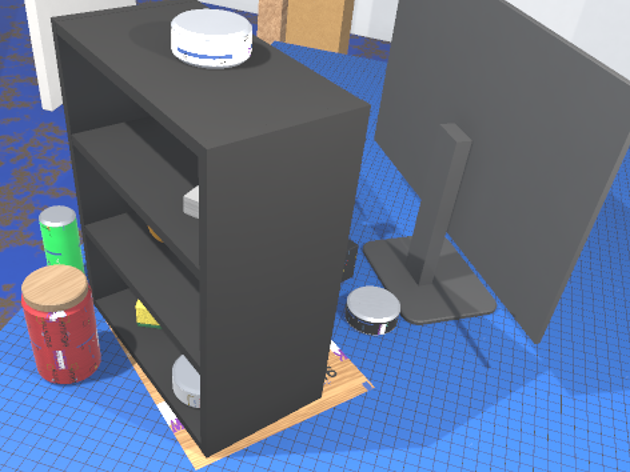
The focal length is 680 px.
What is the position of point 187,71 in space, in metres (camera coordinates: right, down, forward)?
(-0.131, -0.168, 0.702)

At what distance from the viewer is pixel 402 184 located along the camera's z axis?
1.43 meters

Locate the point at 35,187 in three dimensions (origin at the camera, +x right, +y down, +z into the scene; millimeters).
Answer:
(-1073, -186, 2566)

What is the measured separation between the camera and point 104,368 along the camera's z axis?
3.065ft

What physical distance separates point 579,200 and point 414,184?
0.41m

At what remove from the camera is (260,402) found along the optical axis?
0.84m

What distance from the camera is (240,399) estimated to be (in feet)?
2.66

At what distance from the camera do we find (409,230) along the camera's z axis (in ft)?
4.25

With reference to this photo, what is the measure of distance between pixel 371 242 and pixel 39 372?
610 mm

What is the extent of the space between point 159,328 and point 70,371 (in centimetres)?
15.0

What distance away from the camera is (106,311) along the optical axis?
39.67 inches

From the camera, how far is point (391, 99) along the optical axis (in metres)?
1.23

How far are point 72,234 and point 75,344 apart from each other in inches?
8.09

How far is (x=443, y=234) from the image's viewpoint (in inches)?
42.88

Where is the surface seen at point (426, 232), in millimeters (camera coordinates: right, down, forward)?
(178, -4, 1099)

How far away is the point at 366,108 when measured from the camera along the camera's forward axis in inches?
26.64
